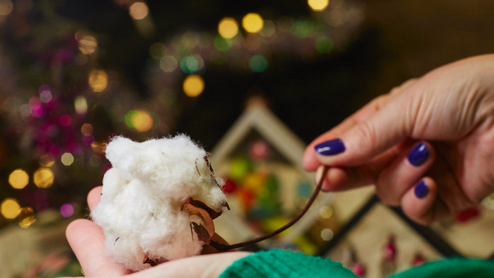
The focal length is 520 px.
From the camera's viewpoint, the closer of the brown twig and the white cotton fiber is the white cotton fiber.
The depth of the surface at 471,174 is 35.3 cm.
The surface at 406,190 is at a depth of 35.5 cm.
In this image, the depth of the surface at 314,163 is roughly 32.8 cm.
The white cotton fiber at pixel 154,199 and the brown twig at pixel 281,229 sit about 6.7 cm from each other.
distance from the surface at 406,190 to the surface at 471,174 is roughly 4.5 cm
